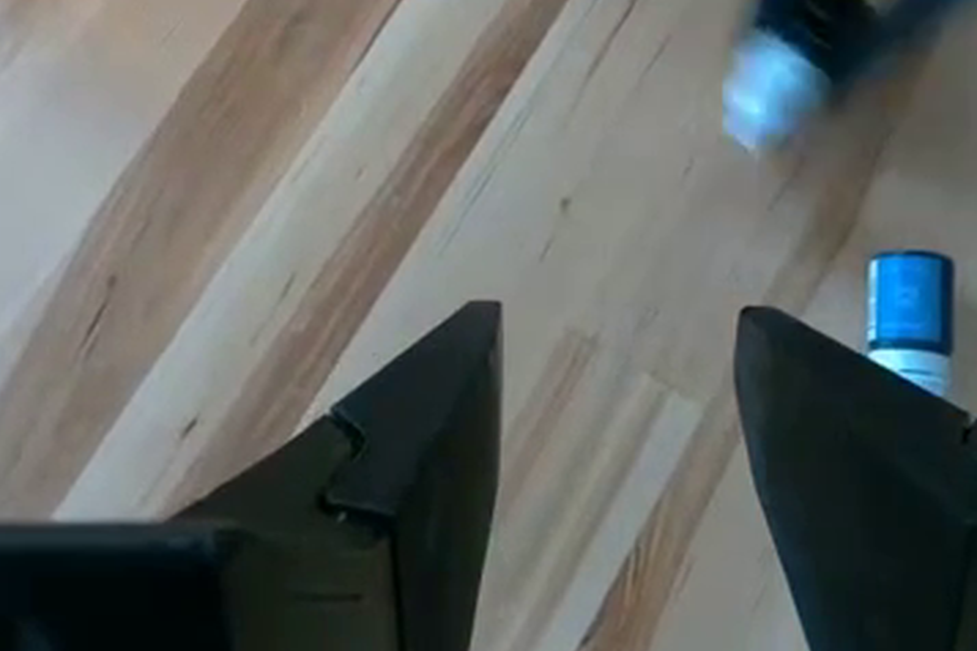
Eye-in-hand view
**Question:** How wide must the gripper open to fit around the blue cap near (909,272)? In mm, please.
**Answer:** ~18 mm

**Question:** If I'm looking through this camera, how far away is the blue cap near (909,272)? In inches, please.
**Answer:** ~8.2 in

